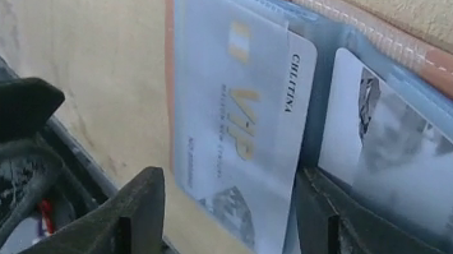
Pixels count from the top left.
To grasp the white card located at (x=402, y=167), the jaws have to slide right.
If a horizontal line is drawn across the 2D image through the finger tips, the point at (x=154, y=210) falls below it.
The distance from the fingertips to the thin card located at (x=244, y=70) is 1.2 in.
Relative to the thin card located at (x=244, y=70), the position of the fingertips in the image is lower.
